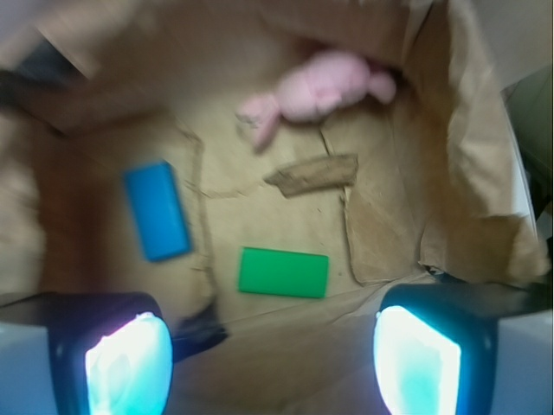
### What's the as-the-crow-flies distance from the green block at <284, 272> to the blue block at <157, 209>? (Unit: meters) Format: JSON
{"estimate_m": 0.095}

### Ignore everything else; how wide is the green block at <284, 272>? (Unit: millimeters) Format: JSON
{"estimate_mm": 31}

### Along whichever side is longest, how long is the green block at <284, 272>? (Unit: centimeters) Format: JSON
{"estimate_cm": 6.2}

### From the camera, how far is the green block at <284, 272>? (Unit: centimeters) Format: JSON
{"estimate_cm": 19.5}

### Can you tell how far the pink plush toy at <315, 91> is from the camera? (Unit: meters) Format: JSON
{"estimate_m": 0.178}

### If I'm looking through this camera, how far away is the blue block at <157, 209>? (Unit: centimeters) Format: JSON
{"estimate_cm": 18.6}

